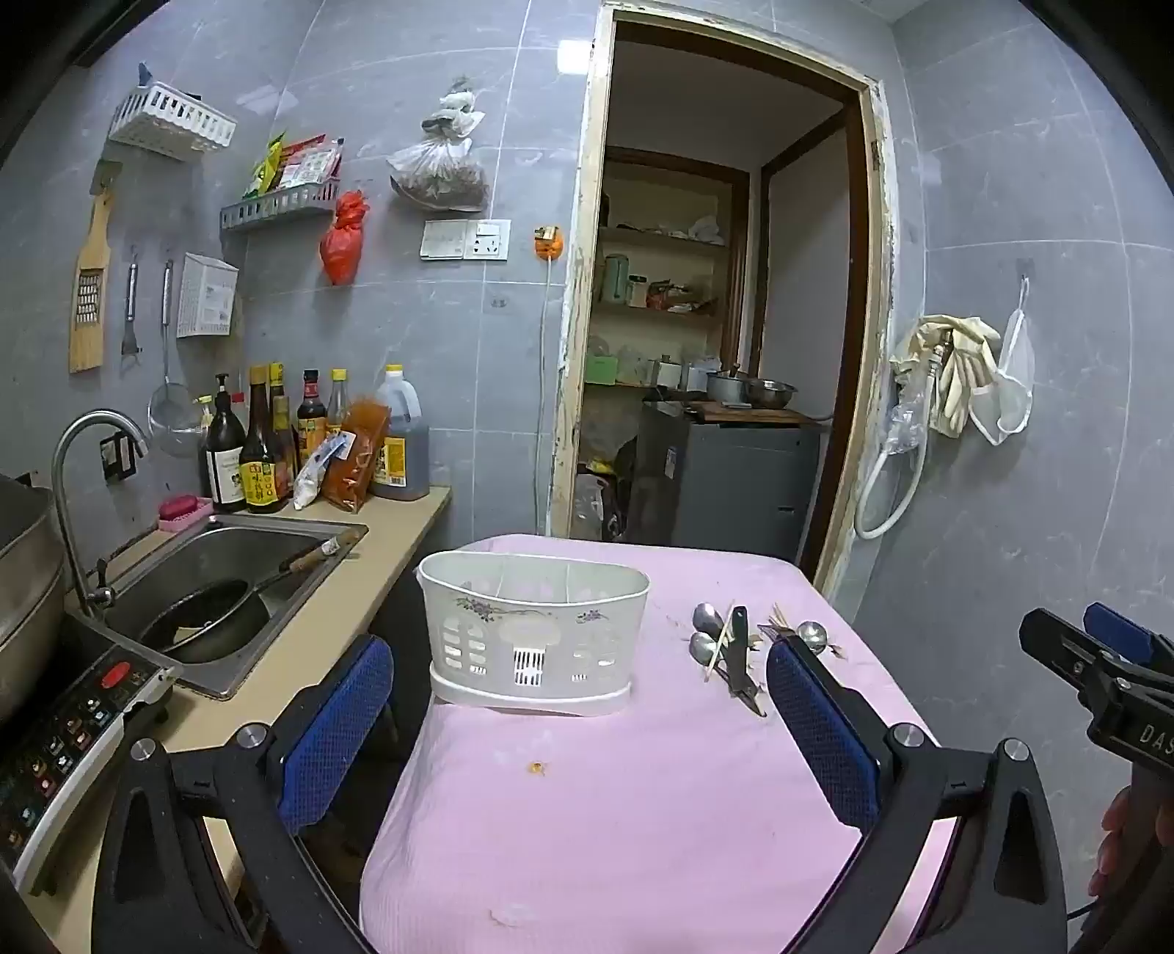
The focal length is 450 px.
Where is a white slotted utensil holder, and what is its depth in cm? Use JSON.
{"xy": [535, 630], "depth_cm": 34.1}
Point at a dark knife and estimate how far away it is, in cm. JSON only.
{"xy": [737, 646], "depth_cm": 48.5}
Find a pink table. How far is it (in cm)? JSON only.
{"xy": [624, 807], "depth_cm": 28.4}
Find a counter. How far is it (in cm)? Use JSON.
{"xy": [330, 630], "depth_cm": 43.1}
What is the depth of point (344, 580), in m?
0.529
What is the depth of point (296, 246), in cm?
70.4
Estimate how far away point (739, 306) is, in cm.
191.8
